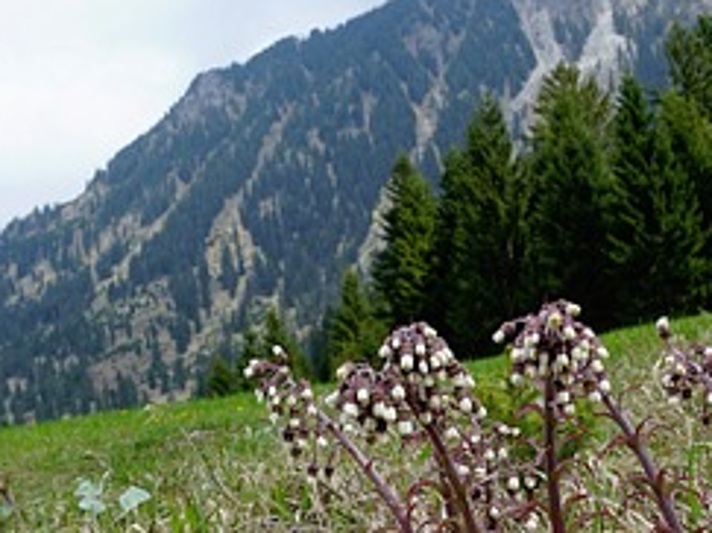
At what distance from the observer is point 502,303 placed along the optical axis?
4348 cm

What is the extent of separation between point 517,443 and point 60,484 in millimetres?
6575

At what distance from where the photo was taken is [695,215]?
39810mm

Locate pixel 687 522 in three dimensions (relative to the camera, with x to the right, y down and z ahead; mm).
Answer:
(944, 752, 3039)

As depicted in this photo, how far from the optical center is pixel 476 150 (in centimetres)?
4605

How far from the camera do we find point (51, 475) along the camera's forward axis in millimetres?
11011

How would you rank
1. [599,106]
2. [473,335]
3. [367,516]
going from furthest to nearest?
[599,106]
[473,335]
[367,516]

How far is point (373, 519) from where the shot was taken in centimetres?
330

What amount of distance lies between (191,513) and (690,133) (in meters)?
43.4

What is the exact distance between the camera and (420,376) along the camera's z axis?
2.21 metres

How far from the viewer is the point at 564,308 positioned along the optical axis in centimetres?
228

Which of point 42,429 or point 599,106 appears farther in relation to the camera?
point 599,106

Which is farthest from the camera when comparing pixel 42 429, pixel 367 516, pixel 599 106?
pixel 599 106

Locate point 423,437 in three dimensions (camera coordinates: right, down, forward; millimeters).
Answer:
(148, 399, 2345)

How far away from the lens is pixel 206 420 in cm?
1402

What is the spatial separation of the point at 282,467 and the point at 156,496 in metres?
0.56

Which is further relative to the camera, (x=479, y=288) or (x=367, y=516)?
(x=479, y=288)

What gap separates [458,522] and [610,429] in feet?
10.3

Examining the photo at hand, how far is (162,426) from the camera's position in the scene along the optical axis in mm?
14915

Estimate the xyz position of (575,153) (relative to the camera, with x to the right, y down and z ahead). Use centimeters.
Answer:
(859, -440, 4259)

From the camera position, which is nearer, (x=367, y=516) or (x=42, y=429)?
(x=367, y=516)

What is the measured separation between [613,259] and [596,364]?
39.3m

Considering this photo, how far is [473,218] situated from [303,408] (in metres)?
42.1
